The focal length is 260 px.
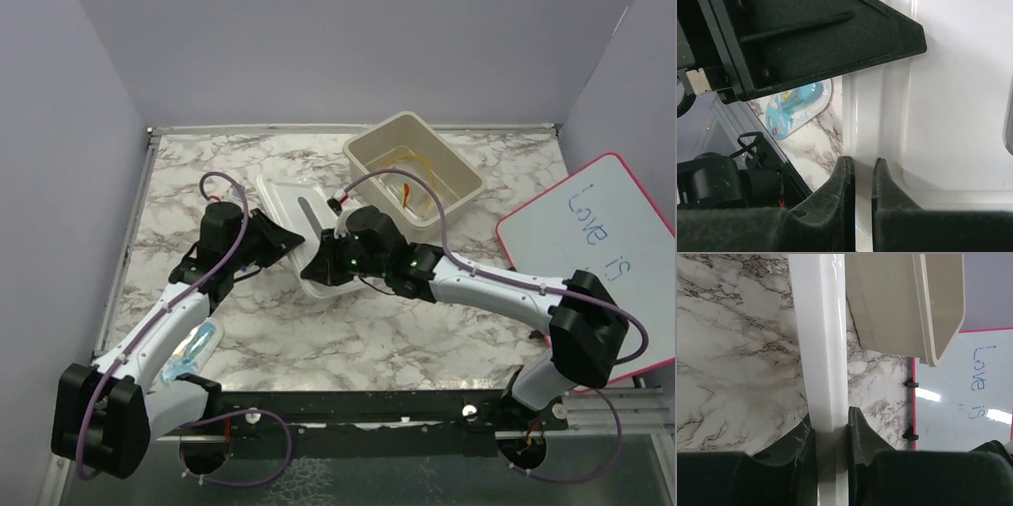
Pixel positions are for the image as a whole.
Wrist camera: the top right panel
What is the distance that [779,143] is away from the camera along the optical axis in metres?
0.47

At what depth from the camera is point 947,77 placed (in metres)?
0.16

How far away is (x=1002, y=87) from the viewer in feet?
0.52

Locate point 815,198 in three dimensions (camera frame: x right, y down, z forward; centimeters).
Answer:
(-1.0, 2.4, 8.9)

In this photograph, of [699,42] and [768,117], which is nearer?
[699,42]

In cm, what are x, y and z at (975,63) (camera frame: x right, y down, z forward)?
(8.3, -4.0, 15.8)

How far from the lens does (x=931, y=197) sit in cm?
16.8

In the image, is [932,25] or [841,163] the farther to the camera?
[932,25]

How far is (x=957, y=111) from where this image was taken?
164mm

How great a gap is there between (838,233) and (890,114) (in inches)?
3.54

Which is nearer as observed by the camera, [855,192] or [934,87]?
[855,192]

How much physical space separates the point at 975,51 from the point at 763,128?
41.5 centimetres

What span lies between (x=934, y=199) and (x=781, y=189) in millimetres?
313

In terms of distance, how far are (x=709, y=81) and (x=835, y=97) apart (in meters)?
0.28

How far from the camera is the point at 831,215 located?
0.07 m

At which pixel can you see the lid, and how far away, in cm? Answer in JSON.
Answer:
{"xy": [956, 74], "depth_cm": 16.0}

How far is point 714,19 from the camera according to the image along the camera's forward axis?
10.9 cm

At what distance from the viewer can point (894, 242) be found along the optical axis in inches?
1.42
